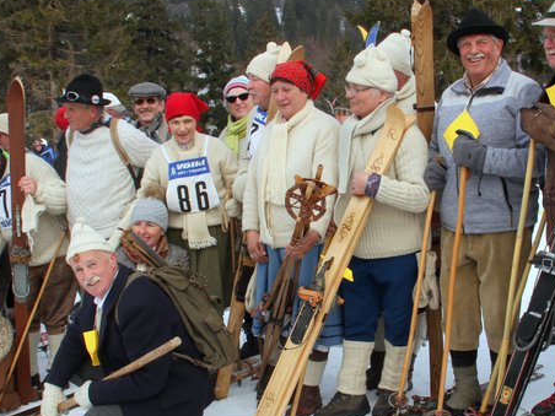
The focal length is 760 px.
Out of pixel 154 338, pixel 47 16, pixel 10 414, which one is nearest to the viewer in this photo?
pixel 154 338

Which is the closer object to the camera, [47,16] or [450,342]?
[450,342]

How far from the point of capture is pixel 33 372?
605 cm

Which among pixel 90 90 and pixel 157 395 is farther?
pixel 90 90

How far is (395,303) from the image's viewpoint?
466cm

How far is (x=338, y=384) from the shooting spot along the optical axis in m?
4.71

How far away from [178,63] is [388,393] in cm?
2768

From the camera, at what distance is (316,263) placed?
500 centimetres

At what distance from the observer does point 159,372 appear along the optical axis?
13.6 feet

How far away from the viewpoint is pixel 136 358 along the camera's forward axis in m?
4.21

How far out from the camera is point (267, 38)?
37023mm

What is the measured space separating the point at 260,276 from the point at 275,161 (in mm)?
827

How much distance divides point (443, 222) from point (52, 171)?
317cm

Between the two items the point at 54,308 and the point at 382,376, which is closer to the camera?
the point at 382,376

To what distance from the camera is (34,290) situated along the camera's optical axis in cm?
600

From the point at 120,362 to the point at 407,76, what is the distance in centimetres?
255

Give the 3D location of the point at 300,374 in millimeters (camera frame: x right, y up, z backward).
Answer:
(131, -960, -4351)

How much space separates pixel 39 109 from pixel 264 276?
863 inches

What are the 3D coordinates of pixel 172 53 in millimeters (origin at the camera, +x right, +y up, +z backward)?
(-4054, 6010, -30732)

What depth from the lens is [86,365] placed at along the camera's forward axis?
15.5 ft

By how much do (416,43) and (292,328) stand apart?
1.85 metres

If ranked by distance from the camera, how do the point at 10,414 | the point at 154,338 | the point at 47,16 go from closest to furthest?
the point at 154,338 < the point at 10,414 < the point at 47,16

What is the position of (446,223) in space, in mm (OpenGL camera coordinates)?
(997, -94, -4453)
